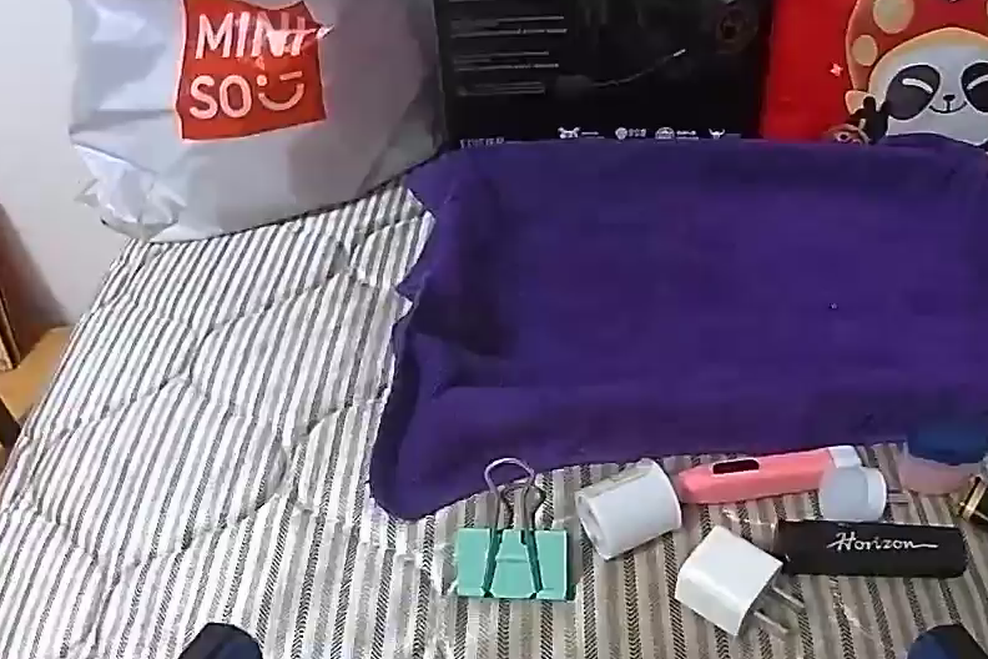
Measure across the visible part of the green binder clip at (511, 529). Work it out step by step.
Physical size ≈ 3.8 cm
Endpoints: (460, 529), (564, 529)
Apparent size = 564 - 460 = 104 px
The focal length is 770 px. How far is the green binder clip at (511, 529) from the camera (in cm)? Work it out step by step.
Distance = focal length × physical size / apparent size = 770 × 3.8 / 104 = 28.1 cm
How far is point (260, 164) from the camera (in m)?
0.399
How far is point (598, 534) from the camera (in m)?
0.281
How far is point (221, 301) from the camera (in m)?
0.400
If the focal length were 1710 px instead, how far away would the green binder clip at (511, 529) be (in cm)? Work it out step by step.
Distance = focal length × physical size / apparent size = 1710 × 3.8 / 104 = 62.5 cm
